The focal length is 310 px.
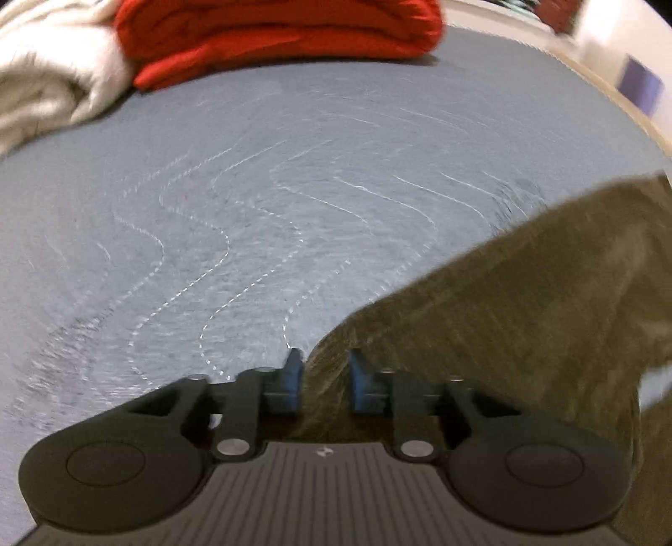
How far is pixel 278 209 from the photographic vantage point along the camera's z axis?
25.1cm

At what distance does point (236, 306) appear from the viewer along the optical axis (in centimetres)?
20.3

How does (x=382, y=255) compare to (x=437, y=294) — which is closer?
(x=437, y=294)

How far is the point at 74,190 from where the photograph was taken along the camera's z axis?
284 mm

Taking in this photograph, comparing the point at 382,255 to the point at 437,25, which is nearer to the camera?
the point at 382,255

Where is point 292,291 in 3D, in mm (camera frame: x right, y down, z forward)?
(-23, 8, 209)

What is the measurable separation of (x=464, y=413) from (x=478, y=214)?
0.737 feet

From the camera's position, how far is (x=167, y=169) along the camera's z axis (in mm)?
290

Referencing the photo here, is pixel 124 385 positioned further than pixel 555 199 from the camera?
No

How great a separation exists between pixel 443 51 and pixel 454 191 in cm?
55.5

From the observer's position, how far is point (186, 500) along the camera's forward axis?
0.136 feet

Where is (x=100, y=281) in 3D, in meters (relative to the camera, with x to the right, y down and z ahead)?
(-0.191, 0.002, 0.214)

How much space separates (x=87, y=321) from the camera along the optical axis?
193 millimetres

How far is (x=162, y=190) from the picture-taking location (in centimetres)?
27.1

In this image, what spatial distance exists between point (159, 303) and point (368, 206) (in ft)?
0.595

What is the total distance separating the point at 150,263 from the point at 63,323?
100mm

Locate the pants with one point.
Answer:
(504, 315)

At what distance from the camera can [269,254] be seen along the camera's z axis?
22.6 cm
